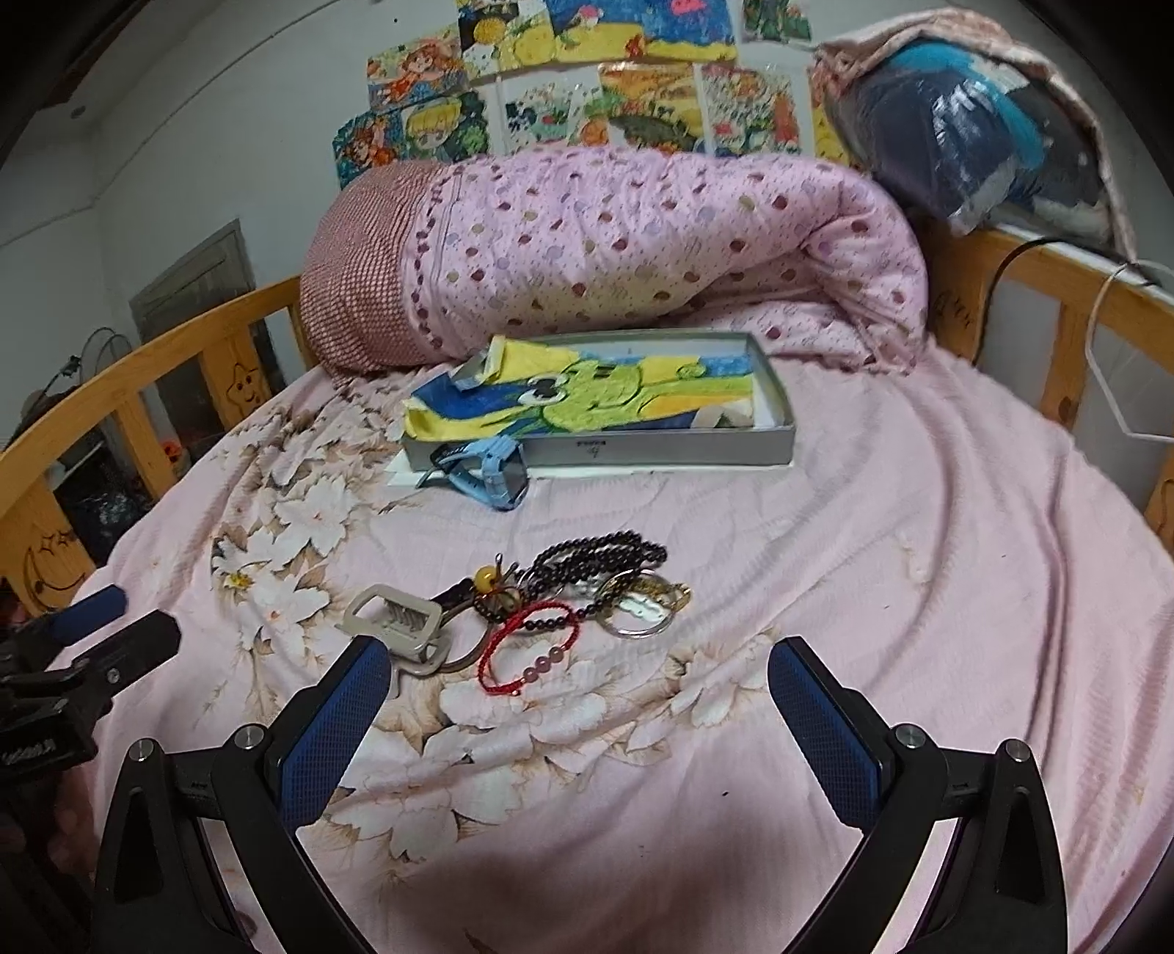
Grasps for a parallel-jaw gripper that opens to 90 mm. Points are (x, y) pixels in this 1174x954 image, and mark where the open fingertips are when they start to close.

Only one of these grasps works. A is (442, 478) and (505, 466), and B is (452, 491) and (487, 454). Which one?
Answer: B

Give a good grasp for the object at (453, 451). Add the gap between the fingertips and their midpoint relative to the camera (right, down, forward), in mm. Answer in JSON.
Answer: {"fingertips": [[432, 474], [531, 470]], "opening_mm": 89, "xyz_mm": [-81, -31, 357]}

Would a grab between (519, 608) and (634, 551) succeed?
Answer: No

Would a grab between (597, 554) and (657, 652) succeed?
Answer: No

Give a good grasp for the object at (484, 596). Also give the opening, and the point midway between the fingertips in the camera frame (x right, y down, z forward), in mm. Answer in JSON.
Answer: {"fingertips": [[528, 546], [575, 637]], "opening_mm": 81, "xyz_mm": [-18, 44, 262]}

